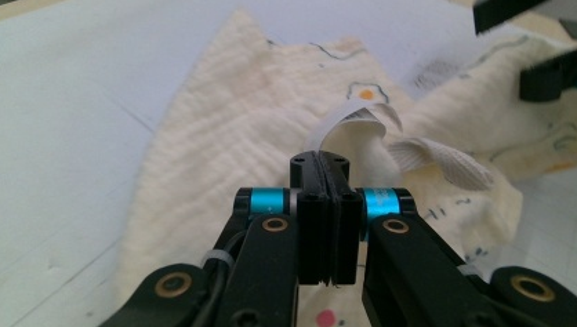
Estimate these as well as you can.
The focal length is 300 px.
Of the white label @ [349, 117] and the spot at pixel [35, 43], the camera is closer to the white label @ [349, 117].
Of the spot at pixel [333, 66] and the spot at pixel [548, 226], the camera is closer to the spot at pixel [548, 226].
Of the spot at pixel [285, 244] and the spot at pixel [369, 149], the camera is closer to the spot at pixel [285, 244].
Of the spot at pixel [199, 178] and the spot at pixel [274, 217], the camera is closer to the spot at pixel [274, 217].
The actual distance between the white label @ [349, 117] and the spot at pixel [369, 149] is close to 1.4 cm.
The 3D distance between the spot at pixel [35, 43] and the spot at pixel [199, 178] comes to 19.2 cm.
